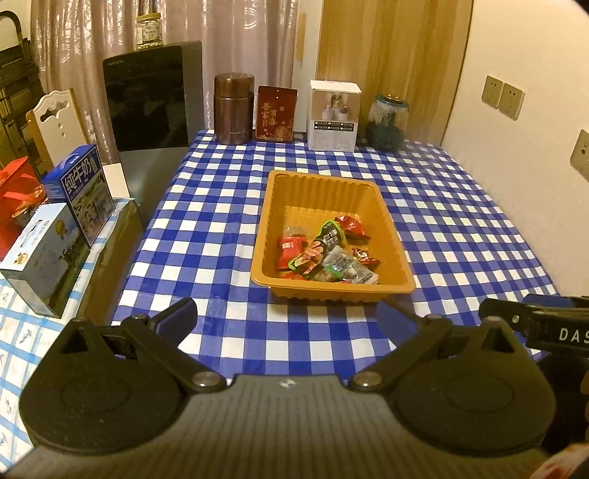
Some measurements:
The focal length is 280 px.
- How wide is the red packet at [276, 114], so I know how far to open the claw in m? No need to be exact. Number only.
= 0.10
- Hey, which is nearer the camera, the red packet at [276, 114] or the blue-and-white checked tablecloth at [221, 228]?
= blue-and-white checked tablecloth
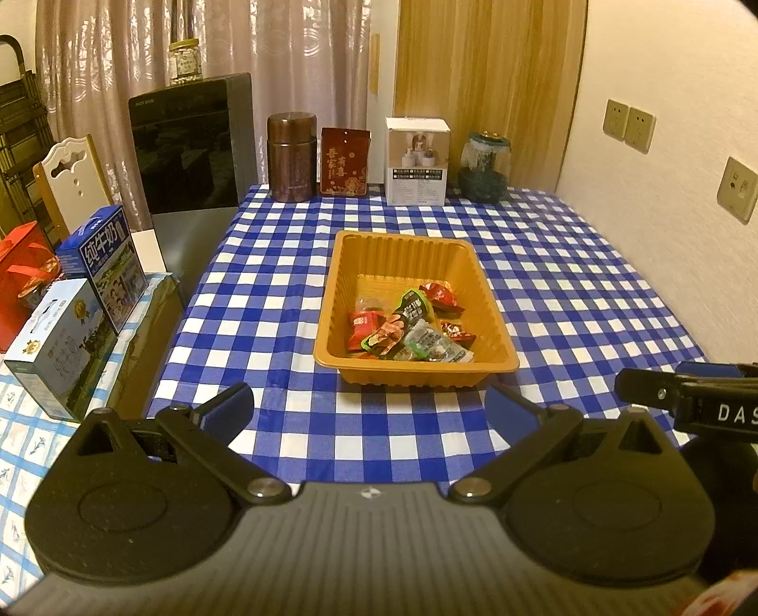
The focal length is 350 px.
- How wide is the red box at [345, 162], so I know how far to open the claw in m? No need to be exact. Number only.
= 0.11
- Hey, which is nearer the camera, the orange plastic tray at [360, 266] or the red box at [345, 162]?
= orange plastic tray
